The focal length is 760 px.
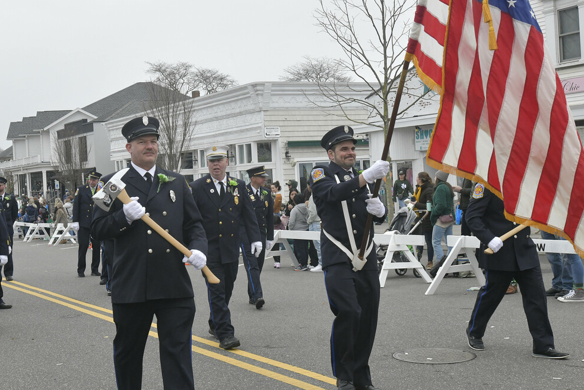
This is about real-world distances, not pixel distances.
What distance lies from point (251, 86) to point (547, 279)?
24346 millimetres

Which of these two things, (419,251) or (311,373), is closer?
(311,373)

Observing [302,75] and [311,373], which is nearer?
[311,373]

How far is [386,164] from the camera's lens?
5.18 meters

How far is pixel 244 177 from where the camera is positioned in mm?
34122

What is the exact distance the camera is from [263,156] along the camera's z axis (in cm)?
3538

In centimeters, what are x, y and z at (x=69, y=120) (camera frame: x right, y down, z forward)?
(-1914, -641, 6482)

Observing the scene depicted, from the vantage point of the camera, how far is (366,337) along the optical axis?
5.85 meters

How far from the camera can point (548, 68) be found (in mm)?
6176

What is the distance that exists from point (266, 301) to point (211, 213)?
268 centimetres

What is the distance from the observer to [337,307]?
5.83 m

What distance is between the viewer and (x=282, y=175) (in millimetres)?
34654

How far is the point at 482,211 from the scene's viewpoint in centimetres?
729

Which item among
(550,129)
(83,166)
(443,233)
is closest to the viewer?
(550,129)

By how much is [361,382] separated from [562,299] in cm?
523

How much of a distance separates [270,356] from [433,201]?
712 cm

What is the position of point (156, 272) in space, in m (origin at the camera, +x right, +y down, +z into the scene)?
(-0.92, 0.52, 5.13)

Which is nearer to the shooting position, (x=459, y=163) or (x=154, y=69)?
(x=459, y=163)

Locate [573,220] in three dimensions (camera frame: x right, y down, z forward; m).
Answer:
(2.26, 0.21, 6.23)

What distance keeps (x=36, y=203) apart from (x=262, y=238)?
2788 cm

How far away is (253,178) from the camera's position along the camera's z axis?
12544 millimetres

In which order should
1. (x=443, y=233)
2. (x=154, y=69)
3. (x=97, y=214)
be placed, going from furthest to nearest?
1. (x=154, y=69)
2. (x=443, y=233)
3. (x=97, y=214)

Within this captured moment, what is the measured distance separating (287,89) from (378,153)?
8232 mm
